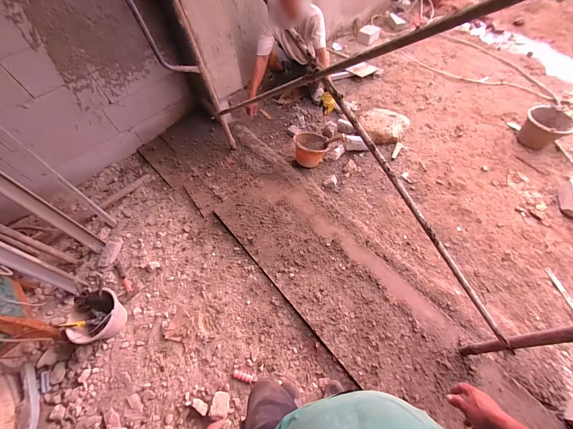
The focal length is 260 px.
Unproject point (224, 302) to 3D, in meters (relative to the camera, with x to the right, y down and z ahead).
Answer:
(-0.323, 0.458, 1.350)

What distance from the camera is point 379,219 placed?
151.2cm

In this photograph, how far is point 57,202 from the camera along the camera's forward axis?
1.64 metres

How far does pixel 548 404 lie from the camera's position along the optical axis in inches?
39.80

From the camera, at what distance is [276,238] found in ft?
4.81

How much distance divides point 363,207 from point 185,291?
3.651 ft

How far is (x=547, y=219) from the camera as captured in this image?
1438 mm

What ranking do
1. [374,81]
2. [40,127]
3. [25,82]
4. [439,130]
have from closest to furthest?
[25,82] → [40,127] → [439,130] → [374,81]

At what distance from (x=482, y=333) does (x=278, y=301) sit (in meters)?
0.93

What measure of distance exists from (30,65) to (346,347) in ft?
6.55

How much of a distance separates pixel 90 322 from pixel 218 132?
1.35 metres

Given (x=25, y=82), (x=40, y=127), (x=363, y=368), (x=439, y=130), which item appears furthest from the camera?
(x=439, y=130)

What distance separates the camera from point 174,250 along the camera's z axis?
1514 mm

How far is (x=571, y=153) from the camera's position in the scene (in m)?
1.68

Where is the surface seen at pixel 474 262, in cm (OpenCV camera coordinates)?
(97.9, 25.3, 136.0)

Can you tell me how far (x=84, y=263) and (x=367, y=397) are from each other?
167.5cm

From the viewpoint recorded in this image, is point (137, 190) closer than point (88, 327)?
No

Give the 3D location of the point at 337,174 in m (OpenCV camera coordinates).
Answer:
(0.337, -0.263, 1.727)

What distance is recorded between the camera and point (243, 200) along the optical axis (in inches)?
63.45

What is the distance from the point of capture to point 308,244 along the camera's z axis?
4.698 ft

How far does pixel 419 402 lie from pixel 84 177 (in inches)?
88.62

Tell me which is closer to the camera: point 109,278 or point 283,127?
point 109,278

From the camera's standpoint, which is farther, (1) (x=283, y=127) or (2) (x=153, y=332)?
(1) (x=283, y=127)
